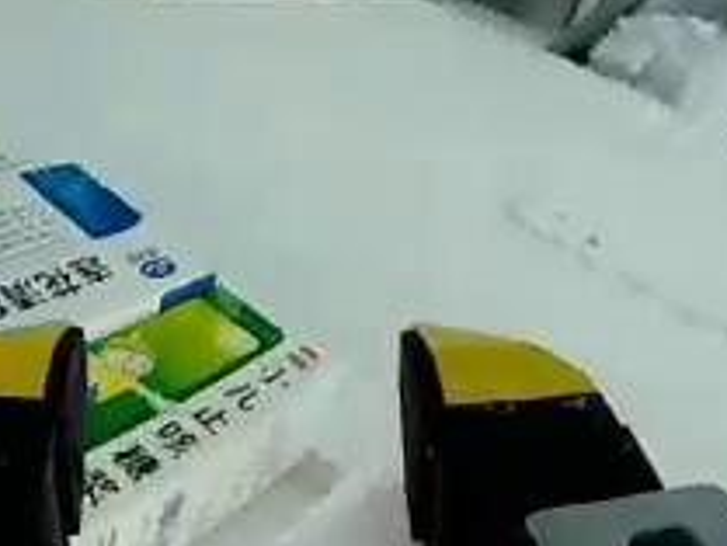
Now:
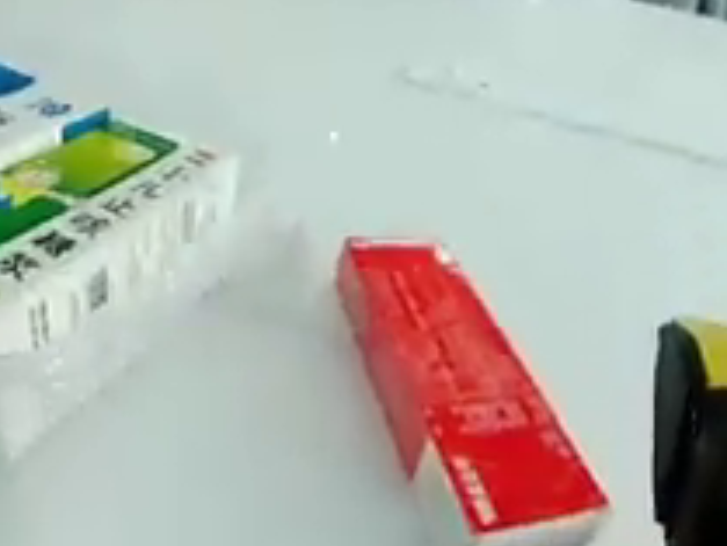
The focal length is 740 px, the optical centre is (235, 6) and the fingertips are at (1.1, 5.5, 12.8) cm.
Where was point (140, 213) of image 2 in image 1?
[232, 431]
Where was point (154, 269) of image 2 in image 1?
[235, 505]
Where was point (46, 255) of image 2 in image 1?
[127, 477]
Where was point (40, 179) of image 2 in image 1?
[131, 363]
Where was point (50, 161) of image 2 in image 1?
[144, 339]
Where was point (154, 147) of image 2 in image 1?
[258, 335]
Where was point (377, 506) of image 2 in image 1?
out of view
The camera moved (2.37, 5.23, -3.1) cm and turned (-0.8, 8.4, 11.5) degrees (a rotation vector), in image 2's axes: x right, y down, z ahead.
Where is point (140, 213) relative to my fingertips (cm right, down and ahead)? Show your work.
Match in image 1: (232, 431)
Lens distortion: too large to triangulate
Depth ≈ 20.8 cm
Right of the camera ≈ -2.7 cm
Down from the camera ≈ 6.1 cm
From the fingertips = (right, down, depth) - fingertips = (-2.7, 6.1, 20.8) - (1.1, 5.5, 12.8) = (-3.8, 0.6, 8.0) cm
Would the fingertips close on that exact spot? no
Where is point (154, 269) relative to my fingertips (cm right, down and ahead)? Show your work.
Match in image 1: (235, 505)
Lens distortion: too large to triangulate
Depth ≈ 21.4 cm
Right of the camera ≈ -2.4 cm
Down from the camera ≈ 8.0 cm
From the fingertips = (right, down, depth) - fingertips = (-2.4, 8.0, 21.4) - (1.1, 5.5, 12.8) = (-3.5, 2.5, 8.6) cm
Would the fingertips close on that exact spot? no
